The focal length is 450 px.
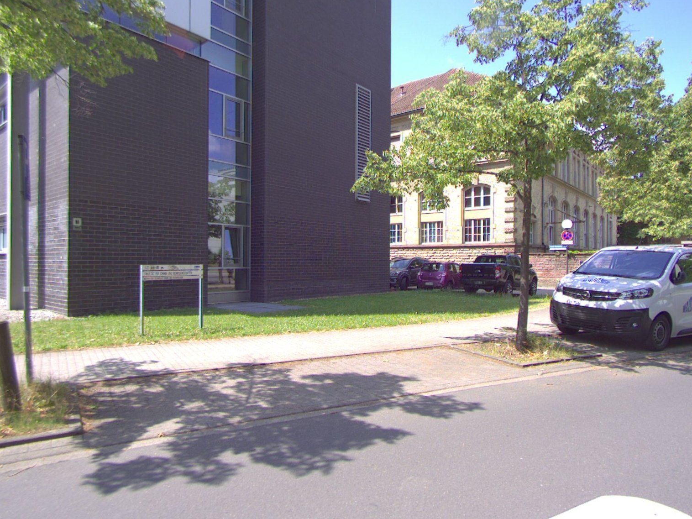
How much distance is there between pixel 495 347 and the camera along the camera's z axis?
7.92 m

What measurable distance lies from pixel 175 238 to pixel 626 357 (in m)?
10.7

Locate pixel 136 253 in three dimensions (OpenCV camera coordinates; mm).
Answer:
(-5477, -155, 11397)

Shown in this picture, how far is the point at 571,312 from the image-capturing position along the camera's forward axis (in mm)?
9000

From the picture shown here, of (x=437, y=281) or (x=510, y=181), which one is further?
(x=437, y=281)

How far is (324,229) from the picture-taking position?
1739 cm

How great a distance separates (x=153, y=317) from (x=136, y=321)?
57cm

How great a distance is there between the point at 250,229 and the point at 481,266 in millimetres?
9612

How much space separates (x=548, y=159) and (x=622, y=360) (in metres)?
3.31

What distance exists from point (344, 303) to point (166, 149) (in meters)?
6.57

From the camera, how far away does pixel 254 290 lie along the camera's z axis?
49.3ft

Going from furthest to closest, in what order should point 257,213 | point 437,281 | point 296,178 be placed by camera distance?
point 437,281
point 296,178
point 257,213

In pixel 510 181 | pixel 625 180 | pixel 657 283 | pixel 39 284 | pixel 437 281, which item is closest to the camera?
pixel 510 181

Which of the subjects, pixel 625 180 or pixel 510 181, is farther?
pixel 625 180

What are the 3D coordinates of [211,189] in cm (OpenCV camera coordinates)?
(-451, -226, 1474)

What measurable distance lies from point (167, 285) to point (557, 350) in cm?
960

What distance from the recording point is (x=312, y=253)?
55.5 feet

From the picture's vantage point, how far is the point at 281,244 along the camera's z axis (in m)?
15.6

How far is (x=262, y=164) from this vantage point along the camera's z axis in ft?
48.7

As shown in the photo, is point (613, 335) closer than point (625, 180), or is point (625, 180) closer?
point (613, 335)

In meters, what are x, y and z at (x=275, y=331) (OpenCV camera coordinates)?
(-1.38, 1.34, 8.65)

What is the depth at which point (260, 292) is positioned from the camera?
1489cm

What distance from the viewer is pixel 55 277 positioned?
1041 cm
